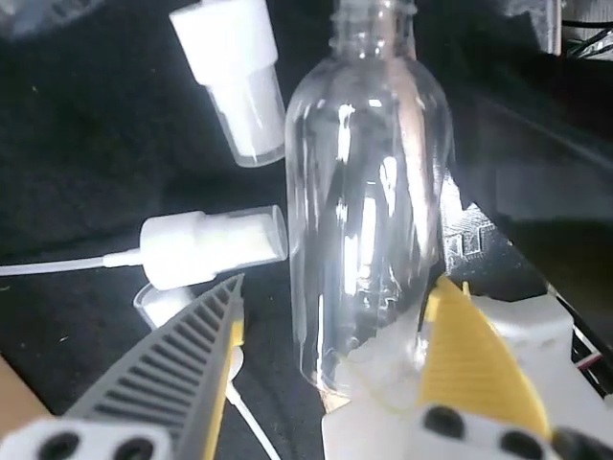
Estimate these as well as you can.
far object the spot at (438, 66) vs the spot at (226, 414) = the spot at (226, 414)
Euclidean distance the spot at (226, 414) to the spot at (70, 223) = 10.7 centimetres
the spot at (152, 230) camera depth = 13.7 centimetres
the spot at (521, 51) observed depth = 12.9 centimetres
